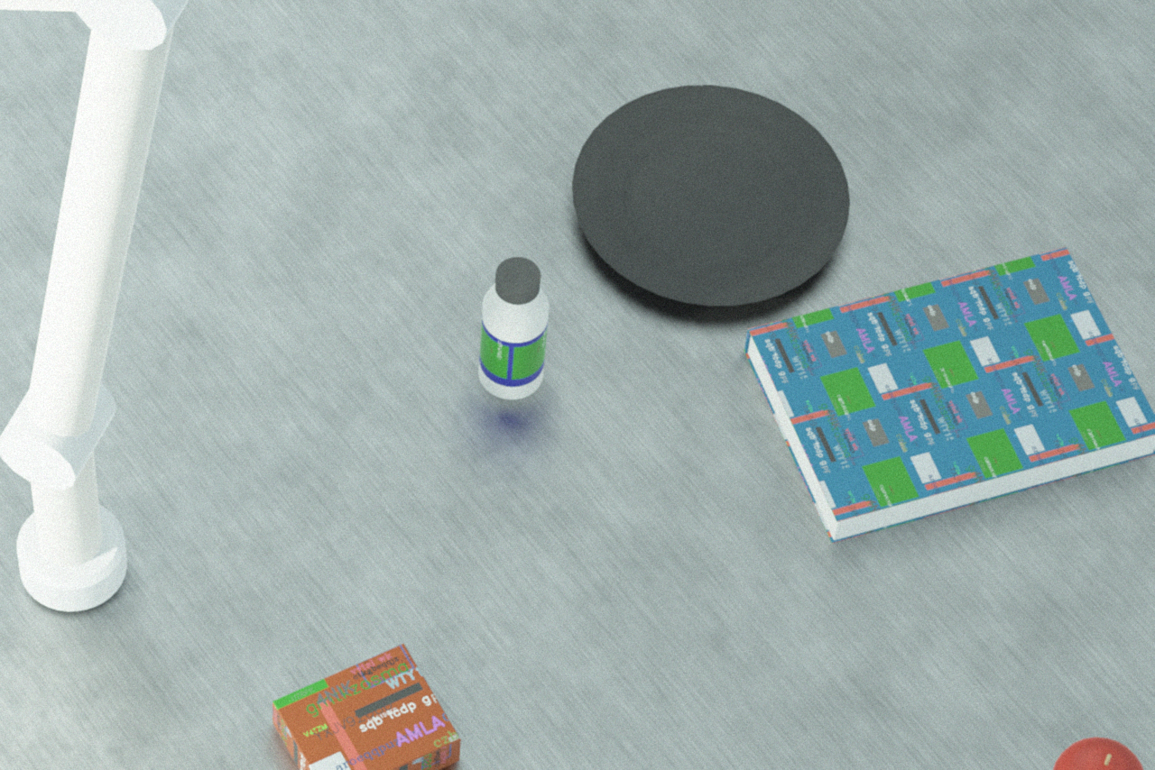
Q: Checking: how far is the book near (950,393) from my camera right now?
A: approx. 2.36 m
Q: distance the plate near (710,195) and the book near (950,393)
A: approx. 0.24 m
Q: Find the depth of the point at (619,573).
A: approx. 2.30 m
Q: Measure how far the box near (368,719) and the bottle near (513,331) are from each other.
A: approx. 0.29 m
